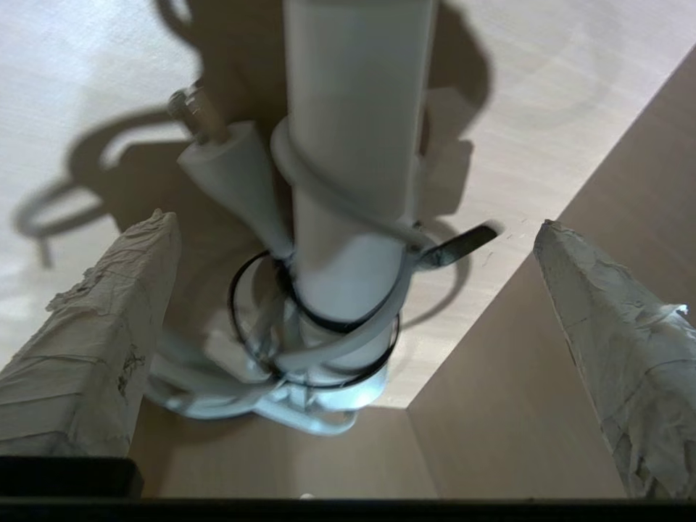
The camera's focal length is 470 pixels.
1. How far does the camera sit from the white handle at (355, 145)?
10.8 cm
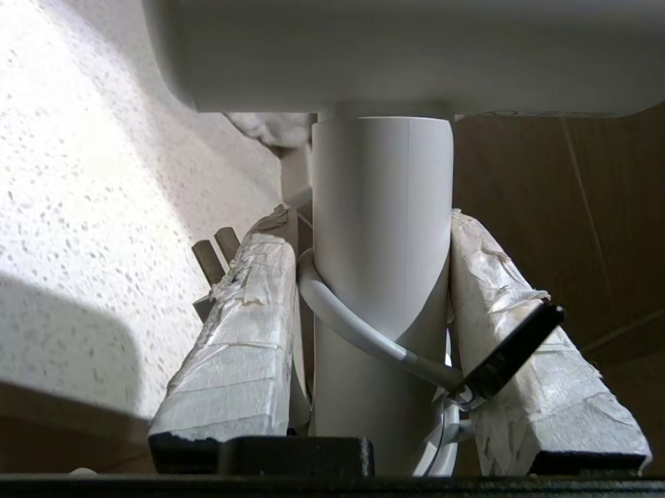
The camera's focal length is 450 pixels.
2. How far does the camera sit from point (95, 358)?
25.3 cm
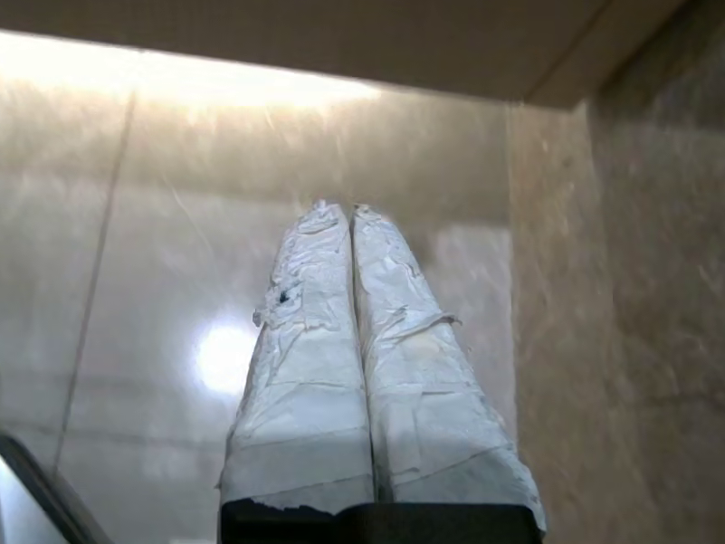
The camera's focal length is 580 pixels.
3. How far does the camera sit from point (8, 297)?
69.8 cm
